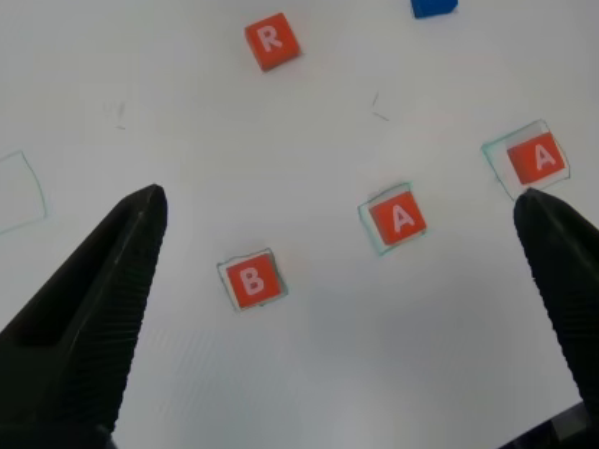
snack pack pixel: snack pack not visible
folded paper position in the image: can't see any folded paper
